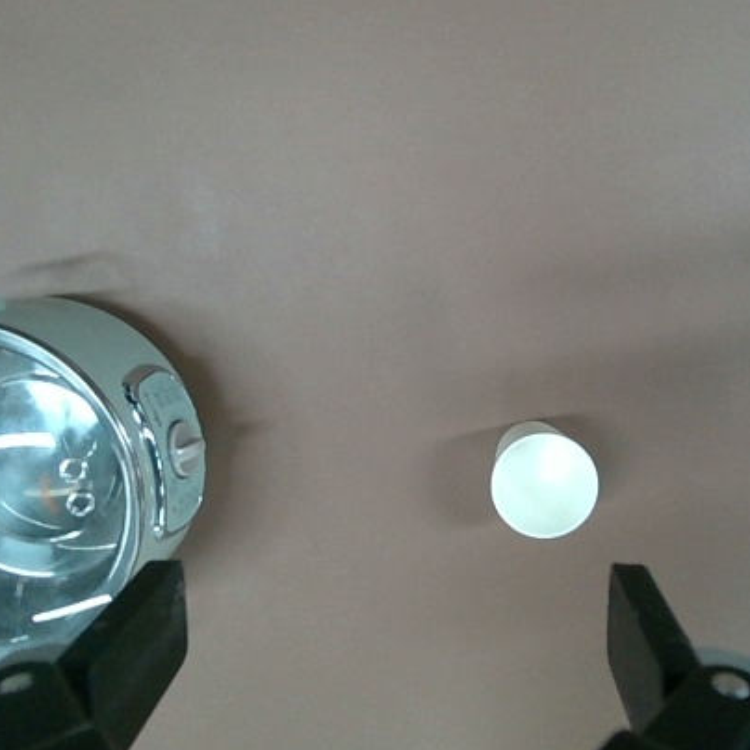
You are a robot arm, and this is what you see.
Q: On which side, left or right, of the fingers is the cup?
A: Right.
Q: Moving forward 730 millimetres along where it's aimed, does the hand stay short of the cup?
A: No.
